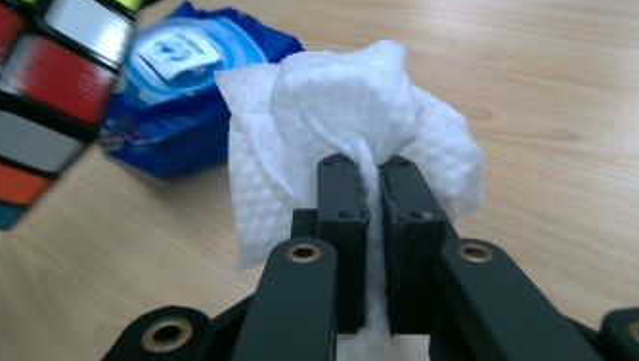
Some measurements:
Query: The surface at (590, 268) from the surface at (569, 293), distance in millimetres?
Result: 17 millimetres
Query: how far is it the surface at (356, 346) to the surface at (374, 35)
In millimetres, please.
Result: 310 millimetres
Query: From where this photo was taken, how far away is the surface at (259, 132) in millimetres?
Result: 126 millimetres
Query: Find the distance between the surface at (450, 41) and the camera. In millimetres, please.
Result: 323 millimetres
